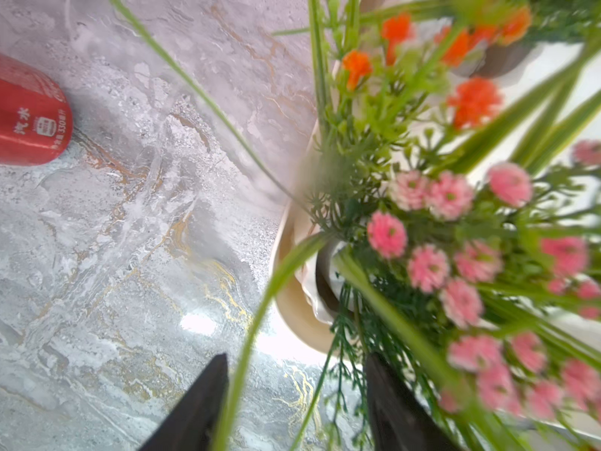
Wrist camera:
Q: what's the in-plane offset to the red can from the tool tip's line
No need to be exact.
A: Left by 16 cm, then up by 7 cm
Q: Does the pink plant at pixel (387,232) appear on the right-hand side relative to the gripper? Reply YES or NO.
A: YES
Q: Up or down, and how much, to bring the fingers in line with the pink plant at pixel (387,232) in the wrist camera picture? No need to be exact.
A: Up by 6 cm
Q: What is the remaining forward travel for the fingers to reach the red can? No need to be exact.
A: 9 cm
